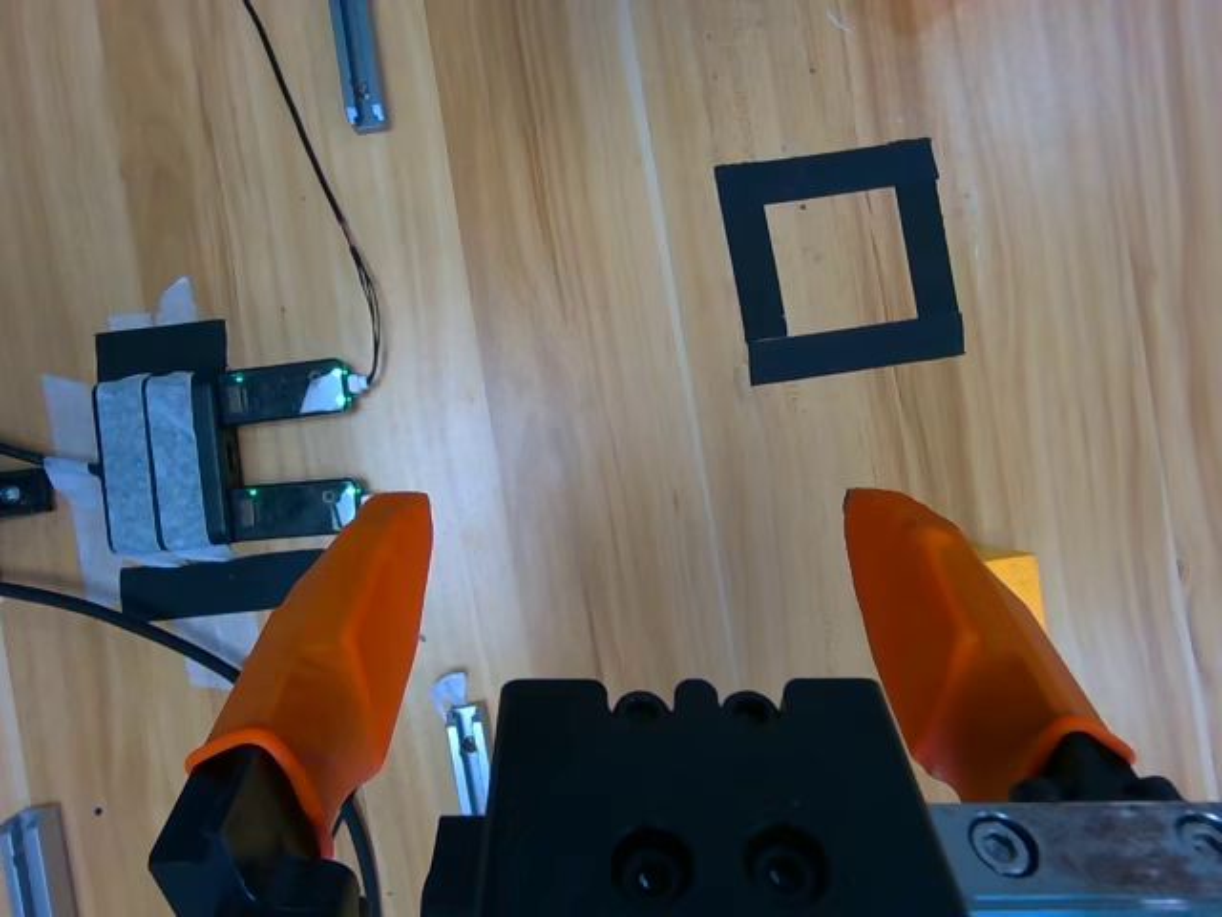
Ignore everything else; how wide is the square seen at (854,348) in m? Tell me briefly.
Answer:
0.103 m, roughly.
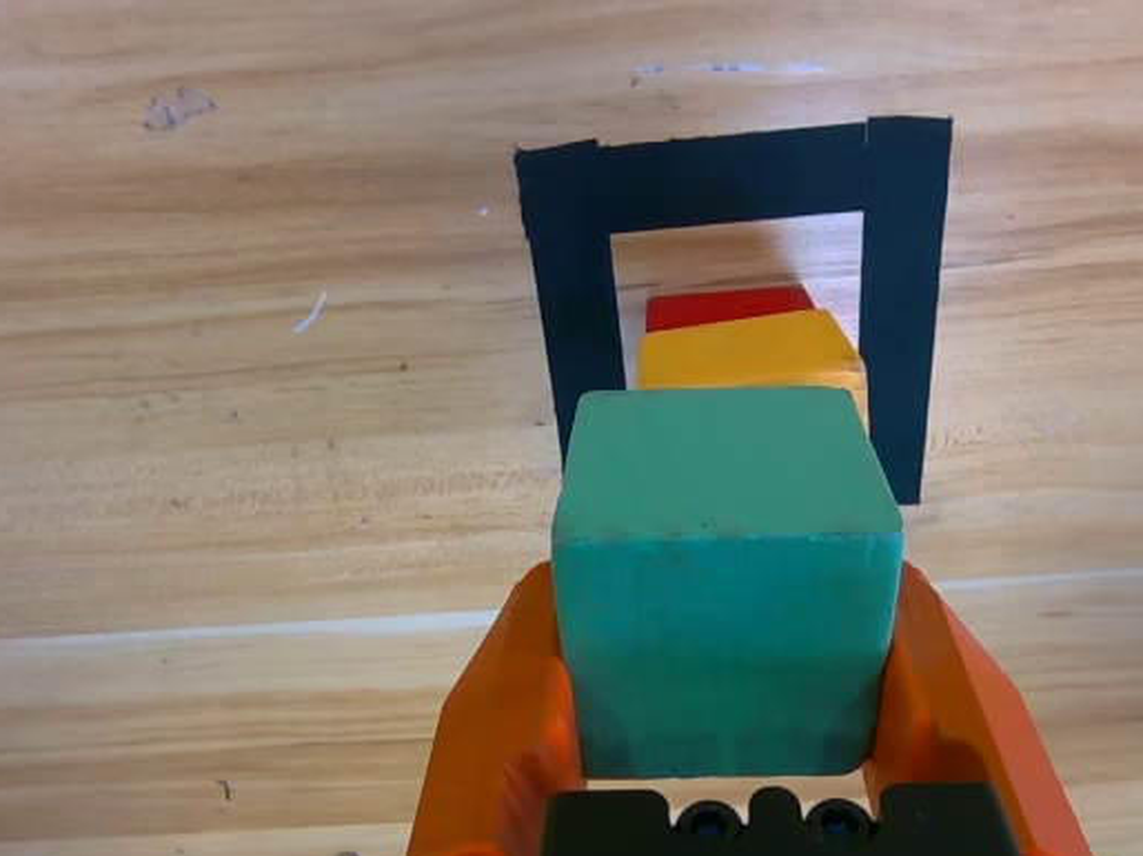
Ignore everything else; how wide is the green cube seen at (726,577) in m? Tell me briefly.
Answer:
0.040 m, roughly.
